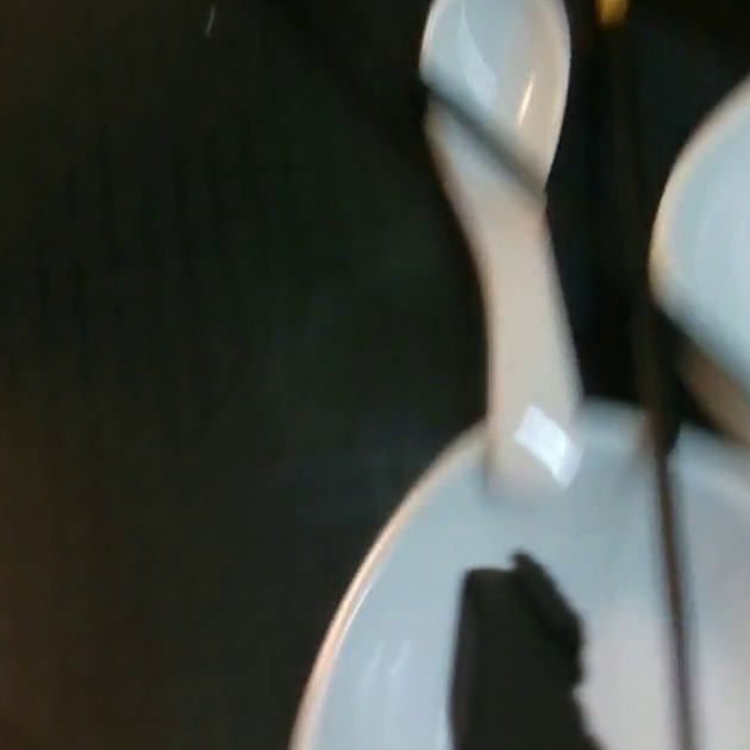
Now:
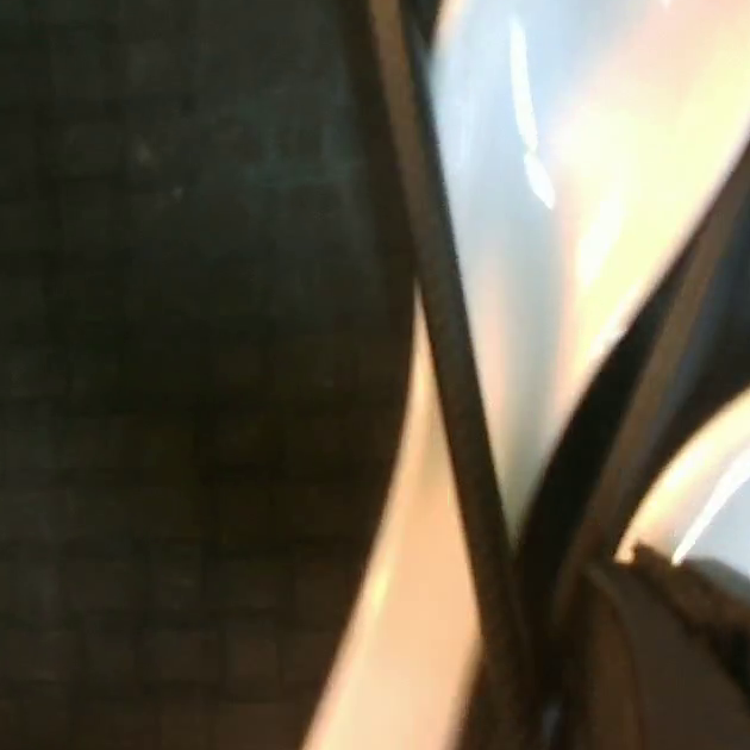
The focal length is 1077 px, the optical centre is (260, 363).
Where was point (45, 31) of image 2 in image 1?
[260, 102]
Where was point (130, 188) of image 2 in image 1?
[310, 166]
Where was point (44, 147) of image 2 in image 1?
[263, 152]
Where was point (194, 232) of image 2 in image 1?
[346, 183]
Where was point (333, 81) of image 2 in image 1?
[407, 110]
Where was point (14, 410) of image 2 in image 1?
[257, 279]
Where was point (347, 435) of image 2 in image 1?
[440, 269]
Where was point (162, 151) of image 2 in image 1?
[325, 148]
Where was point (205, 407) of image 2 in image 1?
[362, 265]
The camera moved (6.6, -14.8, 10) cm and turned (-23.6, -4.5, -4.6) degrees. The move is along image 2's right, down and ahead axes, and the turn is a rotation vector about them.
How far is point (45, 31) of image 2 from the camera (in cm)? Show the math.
Match in image 1: (260, 102)
Lens distortion: small
With the camera's turn undone = (260, 102) rotated by (23.6, 4.5, 4.6) degrees = (402, -452)
Shift in y = -452 - 31 = -483 px
Pixels from centre = -452 - 363 = -815 px
Depth = (focal length · move down - pixels from centre · move ahead) / shift = (1077 · (-14.8) - (-815) · 10) / (-483) = (-15939.6 - (-8150)) / (-483) = -7789.6 / (-483) = 16.1 cm
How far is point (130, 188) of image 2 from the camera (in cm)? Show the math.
Match in image 1: (310, 166)
Lens distortion: small
With the camera's turn undone = (310, 166) rotated by (23.6, 4.5, 4.6) degrees = (453, -356)
Shift in y = -356 - 188 = -544 px
Pixels from centre = -356 - 363 = -719 px
Depth = (focal length · move down - pixels from centre · move ahead) / shift = (1077 · (-14.8) - (-719) · 10) / (-544) = (-15939.6 - (-7190)) / (-544) = -8749.6 / (-544) = 16.1 cm
